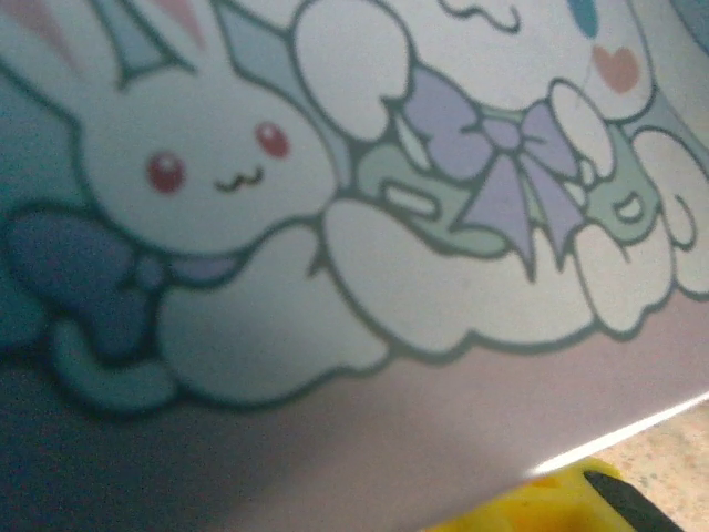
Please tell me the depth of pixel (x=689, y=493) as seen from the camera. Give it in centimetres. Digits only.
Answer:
18.3
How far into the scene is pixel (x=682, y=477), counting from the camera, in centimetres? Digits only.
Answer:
18.2
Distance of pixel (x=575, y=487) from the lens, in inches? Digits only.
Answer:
2.3
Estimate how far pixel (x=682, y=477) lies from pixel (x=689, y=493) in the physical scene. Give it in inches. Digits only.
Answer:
0.3
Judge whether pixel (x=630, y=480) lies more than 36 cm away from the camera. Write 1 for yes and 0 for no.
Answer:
0
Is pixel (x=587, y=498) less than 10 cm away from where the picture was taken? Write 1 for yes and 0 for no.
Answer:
1
